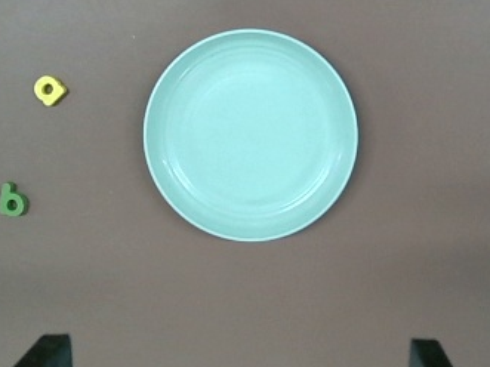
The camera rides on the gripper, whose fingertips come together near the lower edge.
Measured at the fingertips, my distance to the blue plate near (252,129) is 39cm.
